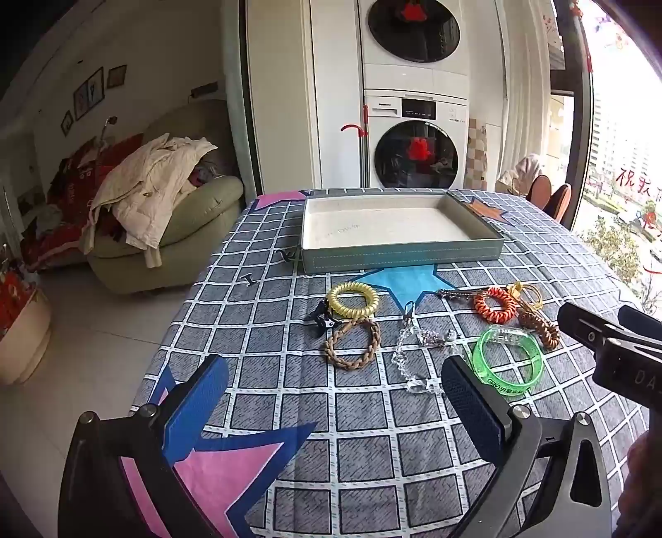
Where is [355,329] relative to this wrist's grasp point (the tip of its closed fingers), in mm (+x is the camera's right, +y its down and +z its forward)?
(22, 10, 116)

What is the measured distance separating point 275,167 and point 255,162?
111mm

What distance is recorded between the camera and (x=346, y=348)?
0.23 metres

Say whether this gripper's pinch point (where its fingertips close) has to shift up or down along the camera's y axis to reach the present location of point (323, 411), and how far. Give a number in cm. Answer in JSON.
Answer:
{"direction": "down", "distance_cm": 6.4}

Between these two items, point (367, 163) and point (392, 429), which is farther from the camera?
point (367, 163)

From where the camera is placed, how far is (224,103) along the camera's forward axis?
1175 millimetres

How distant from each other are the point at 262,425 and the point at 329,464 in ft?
0.20

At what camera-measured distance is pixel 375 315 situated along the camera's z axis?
0.26m

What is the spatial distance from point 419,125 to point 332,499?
151.5 cm

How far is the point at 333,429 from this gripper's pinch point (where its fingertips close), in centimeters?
8.1

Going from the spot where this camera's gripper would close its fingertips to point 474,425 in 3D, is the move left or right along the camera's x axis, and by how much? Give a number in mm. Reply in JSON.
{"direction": "right", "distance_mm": 51}

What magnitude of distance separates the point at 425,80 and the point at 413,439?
1.52 metres

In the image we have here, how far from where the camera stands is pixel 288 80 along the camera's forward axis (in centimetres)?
84.5

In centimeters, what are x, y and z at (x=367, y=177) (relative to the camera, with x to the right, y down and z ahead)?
(16.8, -53.3, 120.1)

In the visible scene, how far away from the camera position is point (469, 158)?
4.179 feet

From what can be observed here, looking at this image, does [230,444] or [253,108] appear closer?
[230,444]

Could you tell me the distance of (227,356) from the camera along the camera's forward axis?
22.9cm

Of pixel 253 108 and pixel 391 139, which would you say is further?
pixel 391 139

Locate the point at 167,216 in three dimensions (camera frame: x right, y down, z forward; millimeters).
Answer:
(-687, -277, 867)

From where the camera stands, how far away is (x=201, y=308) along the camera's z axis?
28.3cm

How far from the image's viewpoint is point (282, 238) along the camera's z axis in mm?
411

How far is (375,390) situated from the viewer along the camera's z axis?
0.19 meters

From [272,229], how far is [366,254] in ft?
0.70

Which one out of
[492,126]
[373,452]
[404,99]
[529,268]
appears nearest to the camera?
[373,452]

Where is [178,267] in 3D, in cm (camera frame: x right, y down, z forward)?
(-70.6, -7.2, 100.4)

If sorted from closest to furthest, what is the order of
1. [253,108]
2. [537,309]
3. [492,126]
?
[537,309] → [253,108] → [492,126]

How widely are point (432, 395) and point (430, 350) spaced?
0.155 ft
